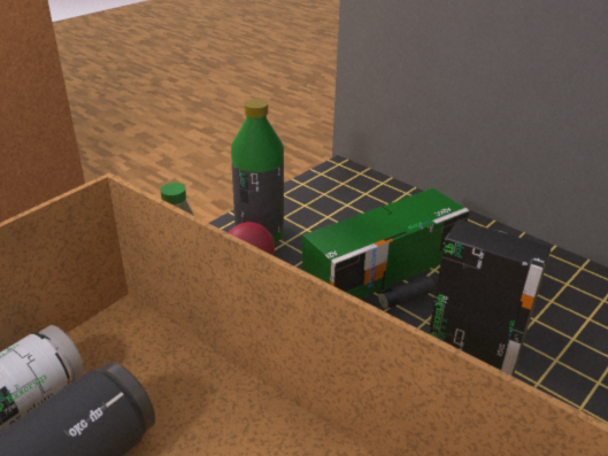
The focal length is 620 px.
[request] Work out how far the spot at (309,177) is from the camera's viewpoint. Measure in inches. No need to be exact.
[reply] It's roughly 40 inches from the lens.
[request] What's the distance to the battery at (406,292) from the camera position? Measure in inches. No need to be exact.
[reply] Roughly 30 inches.
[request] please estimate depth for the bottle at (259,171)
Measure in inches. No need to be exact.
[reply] The camera is 31 inches from the bottle at (259,171).
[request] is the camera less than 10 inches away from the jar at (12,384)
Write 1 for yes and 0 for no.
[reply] 0
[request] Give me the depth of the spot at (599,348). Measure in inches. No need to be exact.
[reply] 28 inches from the camera.
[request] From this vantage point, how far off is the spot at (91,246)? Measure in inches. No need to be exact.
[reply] Roughly 27 inches from the viewpoint.
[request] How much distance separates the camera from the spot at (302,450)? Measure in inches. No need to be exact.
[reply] The camera is 23 inches from the spot at (302,450).
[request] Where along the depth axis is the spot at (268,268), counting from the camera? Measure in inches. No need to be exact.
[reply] About 22 inches from the camera.
